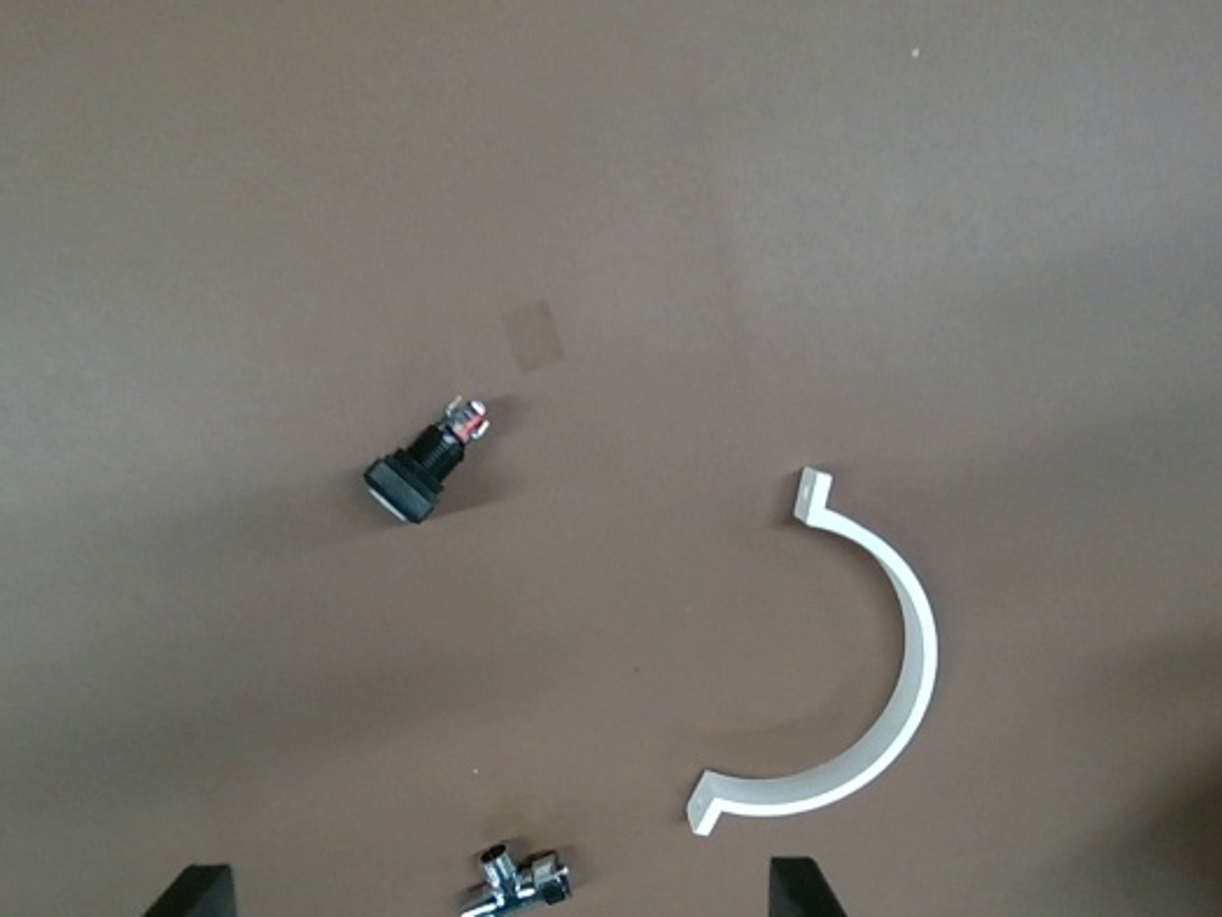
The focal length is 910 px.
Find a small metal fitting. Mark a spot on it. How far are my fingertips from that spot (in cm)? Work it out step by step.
Where the fingertips would meet: at (507, 881), depth ≈ 16.4 cm
Small metal fitting: at (514, 885), depth ≈ 47.3 cm
Forward = object depth − fingertip depth = 47.3 − 16.4 = 30.9 cm
Right of the fingertips ≈ -1.6 cm
Down from the fingertips ≈ 11.9 cm
Total distance = √(forward² + right² + down²) = √(30.9² + (-1.6)² + 11.9²) = 33.2 cm
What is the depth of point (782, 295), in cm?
42.8
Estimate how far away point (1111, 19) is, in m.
0.407
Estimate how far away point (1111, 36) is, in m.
0.408
